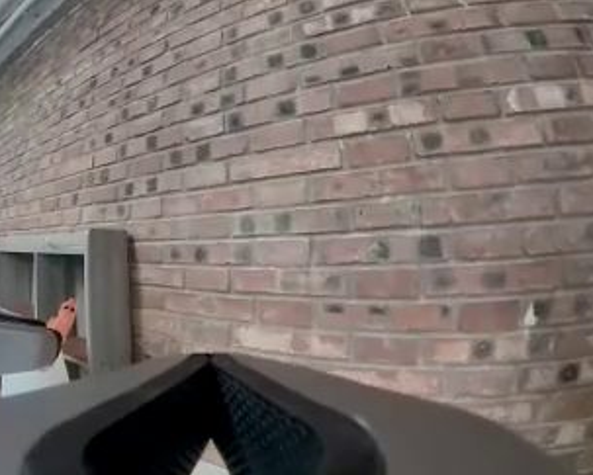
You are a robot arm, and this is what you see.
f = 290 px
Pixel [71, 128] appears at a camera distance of 0.79 meters.
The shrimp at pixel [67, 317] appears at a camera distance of 0.15 meters.
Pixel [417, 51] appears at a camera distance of 0.51 meters.
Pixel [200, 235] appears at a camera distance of 0.63 meters.
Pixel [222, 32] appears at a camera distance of 0.62 meters.
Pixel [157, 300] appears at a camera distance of 0.66 meters.
